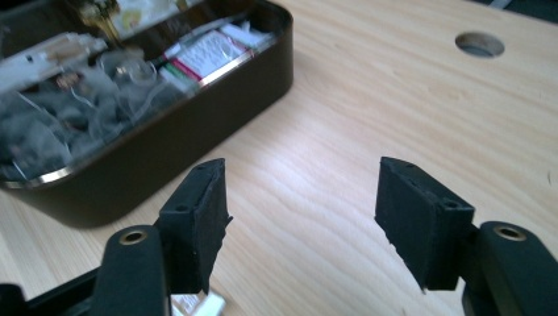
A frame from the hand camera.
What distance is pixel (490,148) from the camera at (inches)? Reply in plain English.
In camera coordinates, pixel (490,148) has a depth of 9.3 in.
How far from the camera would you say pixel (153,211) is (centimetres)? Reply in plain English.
Pixel (153,211) lies at roughly 22.0 cm from the camera.
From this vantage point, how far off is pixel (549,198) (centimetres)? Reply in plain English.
The camera sees pixel (549,198) at a depth of 20.8 cm.
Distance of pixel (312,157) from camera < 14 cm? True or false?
False
